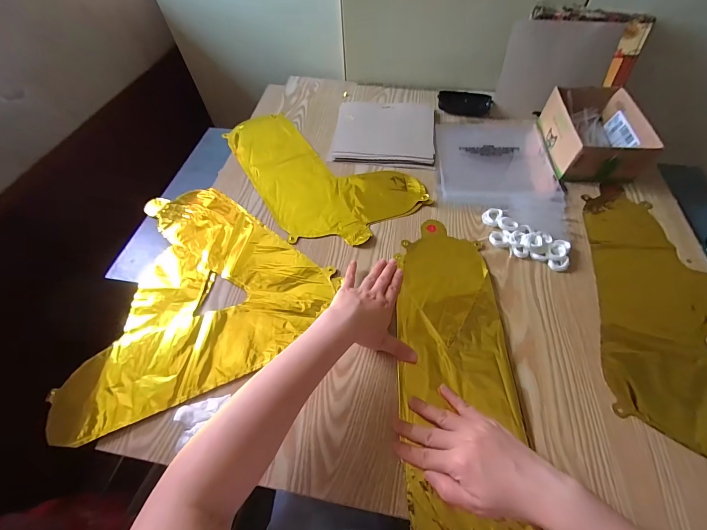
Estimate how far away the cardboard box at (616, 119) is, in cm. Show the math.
Edges: (541, 135), (658, 135)
True span ≈ 21.1 cm
Span in the image = 658 − 541 = 117 px
Focal length ≈ 310 px
Distance = focal length × true span ÷ span in the image = 310 × 21.1 ÷ 117 = 55.9 cm
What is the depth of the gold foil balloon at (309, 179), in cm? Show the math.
Edges: (231, 130), (411, 214)
True span ≈ 37.4 cm
Span in the image = √((411 − 231)² + (214 − 130)²) = 199 px
Distance = focal length × true span ÷ span in the image = 310 × 37.4 ÷ 199 = 58.3 cm
